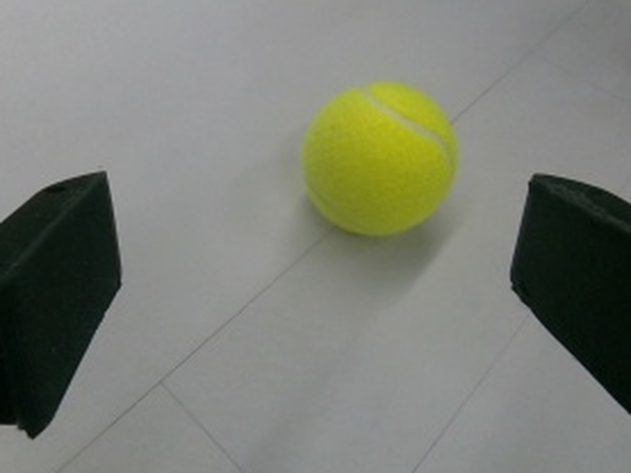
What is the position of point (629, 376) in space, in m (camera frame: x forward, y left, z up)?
(0.077, -0.047, -0.021)

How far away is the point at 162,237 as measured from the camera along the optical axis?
8.93 inches

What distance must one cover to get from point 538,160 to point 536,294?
0.205 metres

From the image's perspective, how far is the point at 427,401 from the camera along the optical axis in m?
0.196

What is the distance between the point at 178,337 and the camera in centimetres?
20.0

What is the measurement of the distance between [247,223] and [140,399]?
9.2 cm

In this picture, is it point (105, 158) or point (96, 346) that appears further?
point (105, 158)

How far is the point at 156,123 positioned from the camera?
26.9cm

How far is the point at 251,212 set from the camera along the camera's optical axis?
24.0 centimetres

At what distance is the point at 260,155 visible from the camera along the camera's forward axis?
262 millimetres

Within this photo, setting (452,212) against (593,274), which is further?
(452,212)

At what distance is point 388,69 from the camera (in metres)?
0.312

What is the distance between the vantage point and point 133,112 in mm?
272

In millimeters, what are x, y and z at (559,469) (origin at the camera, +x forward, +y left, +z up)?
(186, -90, -86)

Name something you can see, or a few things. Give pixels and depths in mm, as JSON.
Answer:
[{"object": "ball", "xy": [381, 160], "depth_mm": 191}]

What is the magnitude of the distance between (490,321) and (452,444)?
5.7cm

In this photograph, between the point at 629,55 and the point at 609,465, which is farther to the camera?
the point at 629,55

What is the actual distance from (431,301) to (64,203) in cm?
17.2
